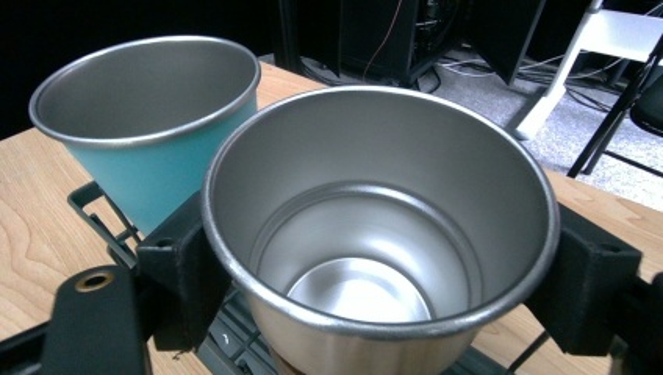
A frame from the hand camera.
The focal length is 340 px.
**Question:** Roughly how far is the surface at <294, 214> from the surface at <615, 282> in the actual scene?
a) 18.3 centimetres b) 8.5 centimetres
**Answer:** b

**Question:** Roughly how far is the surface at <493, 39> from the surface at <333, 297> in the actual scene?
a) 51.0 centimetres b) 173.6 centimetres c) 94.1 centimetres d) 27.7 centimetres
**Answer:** b

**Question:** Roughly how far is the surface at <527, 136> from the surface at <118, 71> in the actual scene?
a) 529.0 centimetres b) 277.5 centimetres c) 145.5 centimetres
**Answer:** c

